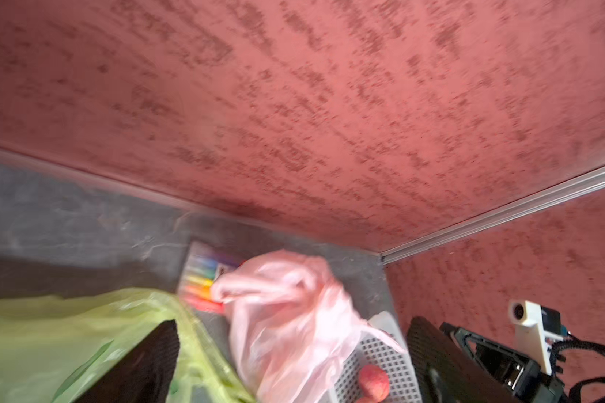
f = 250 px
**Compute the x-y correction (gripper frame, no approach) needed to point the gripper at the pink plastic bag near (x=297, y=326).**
6 mm right / 231 mm down

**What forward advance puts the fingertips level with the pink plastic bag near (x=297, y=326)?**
170 mm

